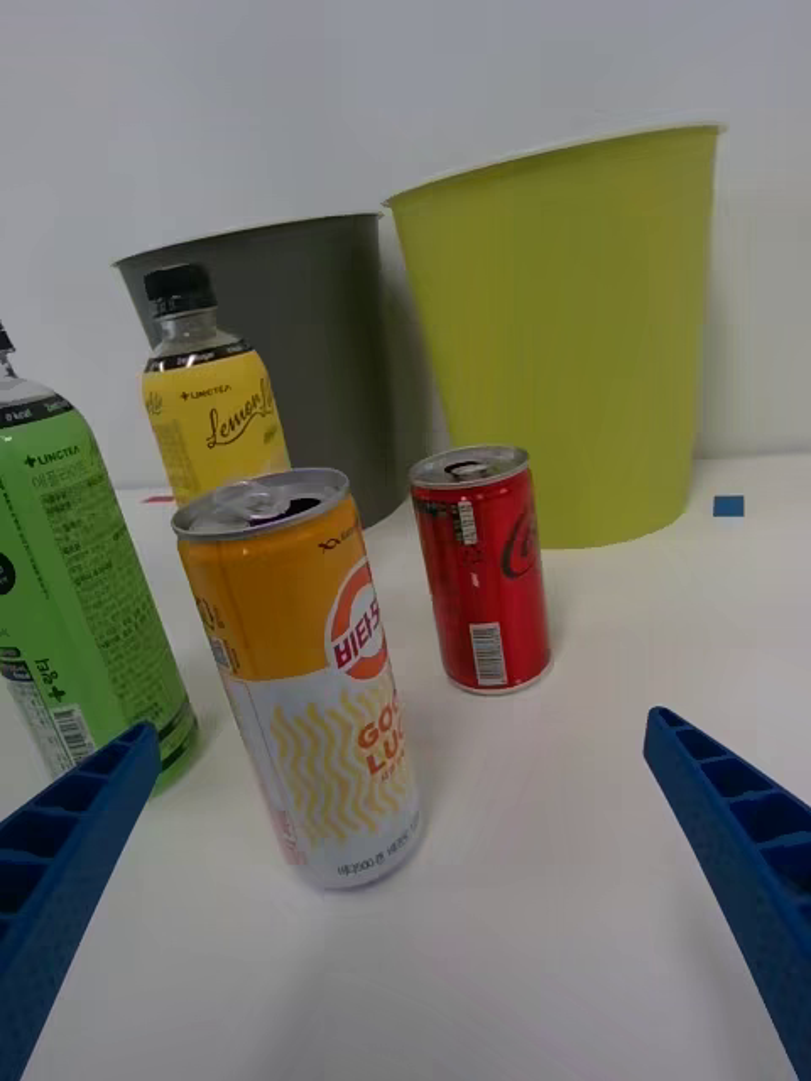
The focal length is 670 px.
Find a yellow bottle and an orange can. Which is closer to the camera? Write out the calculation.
Yellow bottle: pixel (210, 407), depth ≈ 31.5 cm
Orange can: pixel (286, 595), depth ≈ 17.7 cm
Compare the depths: 17.7 < 31.5
Closer to the camera: orange can
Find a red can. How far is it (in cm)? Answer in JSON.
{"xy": [477, 524], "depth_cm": 27.0}
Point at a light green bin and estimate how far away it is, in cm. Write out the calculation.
Position in the image: (578, 313)
Opposite edges: (550, 152), (645, 532)
Size in the image = √((645 - 550)² + (532 - 152)²) = 392 px
Actual size ≈ 23.0 cm
Distance = focal length × actual size / size in the image = 670 × 23.0 / 392 = 39.3 cm
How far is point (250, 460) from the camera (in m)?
0.330
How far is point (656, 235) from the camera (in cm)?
35.2
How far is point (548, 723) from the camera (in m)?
0.280
